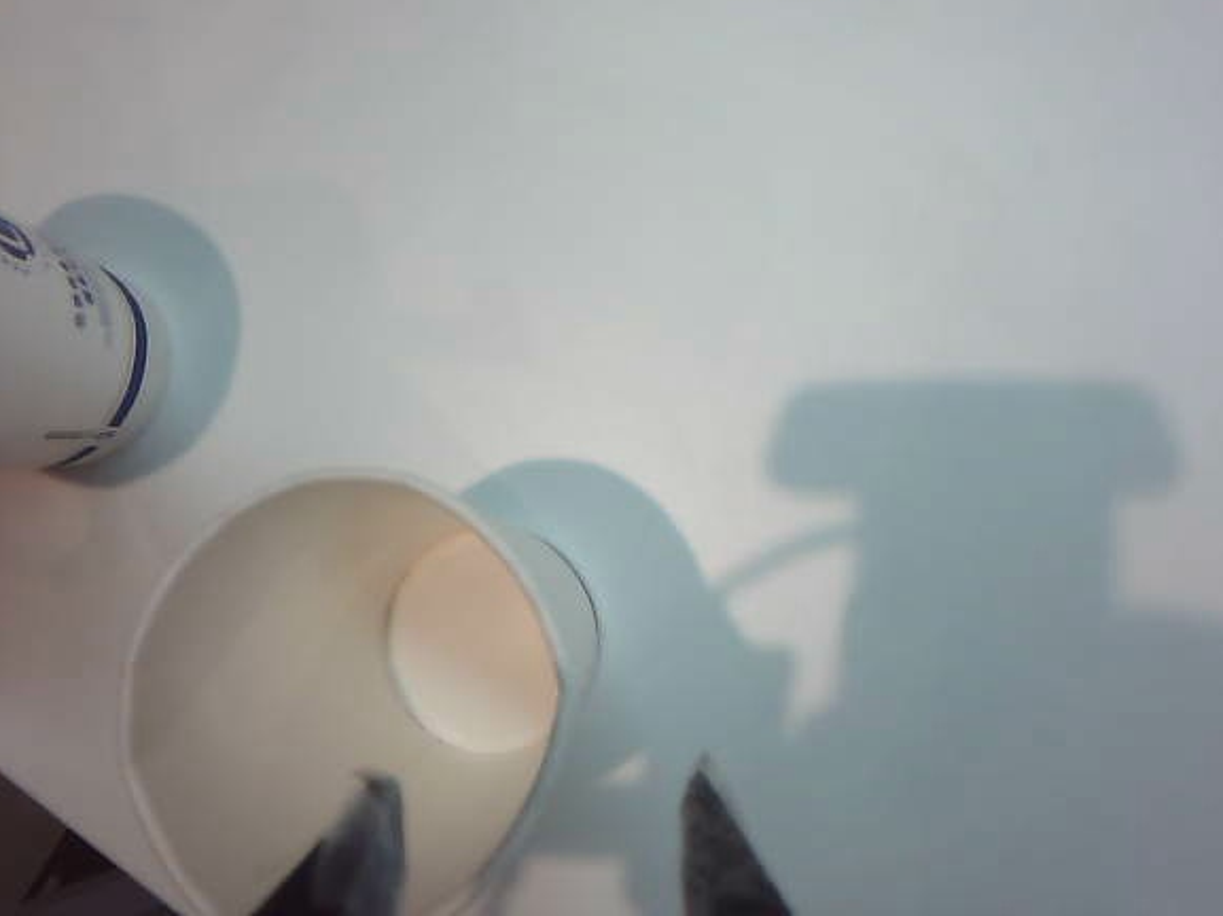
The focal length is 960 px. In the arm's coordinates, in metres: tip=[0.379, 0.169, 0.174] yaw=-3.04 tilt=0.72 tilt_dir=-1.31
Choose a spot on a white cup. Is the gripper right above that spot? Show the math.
White cup: at (58, 344)
Spot straight below the gripper: (683, 651)
Offset right in the image ~ -0.127 m
Offset up in the image ~ 0.063 m
Image right, in the arm's axes = (cos(yaw), sin(yaw)) = (cos(-3.04), sin(-3.04)) = (-0.995, -0.101)
Image up, in the arm's axes = (-sin(yaw), cos(yaw)) = (0.101, -0.995)
Move = offset right * image right + offset up * image up = -0.127 * (-0.995, -0.101) + 0.063 * (0.101, -0.995) = (0.133, -0.050) m
New position = tip + move = (0.379, 0.169) + (0.133, -0.050) = (0.512, 0.119) m
Length of the move = sqrt(0.133**2 + (-0.050)**2) = 0.142 m
Lined up (within 0.02 m)? 0.142 >= 0.02, so no
